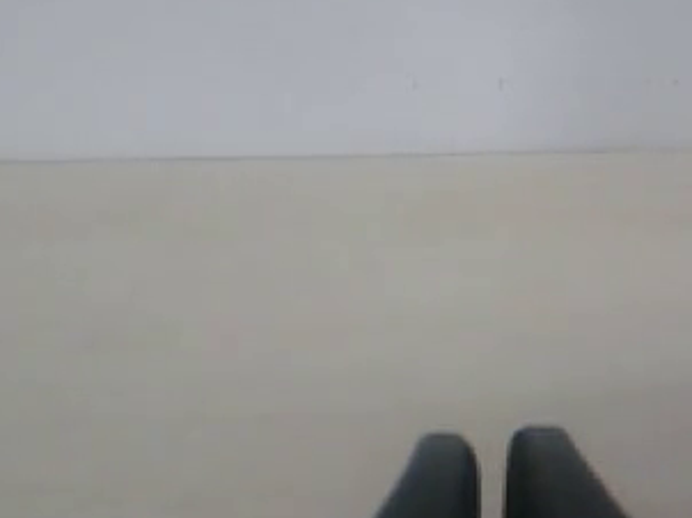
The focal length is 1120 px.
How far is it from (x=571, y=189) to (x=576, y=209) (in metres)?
0.03

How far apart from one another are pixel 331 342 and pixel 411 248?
0.320 ft

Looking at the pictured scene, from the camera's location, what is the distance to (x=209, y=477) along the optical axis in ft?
1.43

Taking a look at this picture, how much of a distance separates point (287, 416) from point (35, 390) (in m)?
0.11

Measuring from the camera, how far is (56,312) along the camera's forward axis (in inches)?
21.51

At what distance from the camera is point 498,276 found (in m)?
0.57

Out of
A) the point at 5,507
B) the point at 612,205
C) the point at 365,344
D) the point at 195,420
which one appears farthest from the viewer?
the point at 612,205

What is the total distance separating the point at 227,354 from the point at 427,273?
116 millimetres

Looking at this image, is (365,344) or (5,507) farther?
(365,344)

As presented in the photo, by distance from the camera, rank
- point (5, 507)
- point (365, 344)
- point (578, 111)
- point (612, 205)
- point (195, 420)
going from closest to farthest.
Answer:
point (5, 507), point (195, 420), point (365, 344), point (612, 205), point (578, 111)

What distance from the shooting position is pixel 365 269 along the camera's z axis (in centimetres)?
57.4

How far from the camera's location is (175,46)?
2.171ft

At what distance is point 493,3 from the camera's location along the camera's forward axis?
654 millimetres

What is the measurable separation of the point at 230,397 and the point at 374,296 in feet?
0.33

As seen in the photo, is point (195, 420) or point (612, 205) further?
point (612, 205)

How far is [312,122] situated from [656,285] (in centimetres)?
24.0

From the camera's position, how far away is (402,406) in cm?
47.0

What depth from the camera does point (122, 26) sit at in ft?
2.15

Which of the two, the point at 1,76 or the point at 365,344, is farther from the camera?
the point at 1,76

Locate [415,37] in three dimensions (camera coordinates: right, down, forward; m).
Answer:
(0.041, -0.130, 0.663)

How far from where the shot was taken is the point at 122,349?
1.698 feet

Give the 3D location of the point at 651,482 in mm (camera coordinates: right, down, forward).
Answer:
(117, 86, 421)

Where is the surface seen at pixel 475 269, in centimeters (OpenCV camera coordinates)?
(6.6, 0.5, 57.2)
